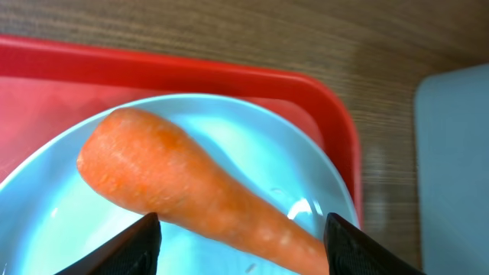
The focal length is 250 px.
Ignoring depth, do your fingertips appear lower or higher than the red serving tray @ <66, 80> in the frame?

lower

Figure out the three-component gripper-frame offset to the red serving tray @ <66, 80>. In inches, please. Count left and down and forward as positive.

3.3, -1.8, 1.8

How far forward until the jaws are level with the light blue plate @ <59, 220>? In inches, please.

0.4

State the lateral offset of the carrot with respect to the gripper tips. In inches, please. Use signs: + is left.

1.4

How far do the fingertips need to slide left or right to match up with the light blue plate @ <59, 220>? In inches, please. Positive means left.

3.1

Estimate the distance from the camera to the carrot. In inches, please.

3.5

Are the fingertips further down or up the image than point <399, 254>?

up

